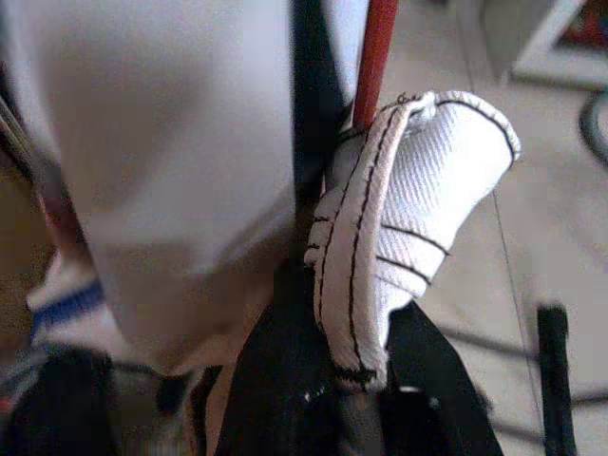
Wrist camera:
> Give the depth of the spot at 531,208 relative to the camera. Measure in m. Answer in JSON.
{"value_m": 0.899}
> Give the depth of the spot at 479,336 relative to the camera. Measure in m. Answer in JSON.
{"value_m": 0.771}
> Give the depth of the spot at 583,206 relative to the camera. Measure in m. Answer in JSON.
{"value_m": 0.909}
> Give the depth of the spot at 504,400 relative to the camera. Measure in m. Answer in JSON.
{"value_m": 0.724}
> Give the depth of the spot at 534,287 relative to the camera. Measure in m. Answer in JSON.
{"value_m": 0.821}
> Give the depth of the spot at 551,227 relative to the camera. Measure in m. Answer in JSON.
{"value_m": 0.882}
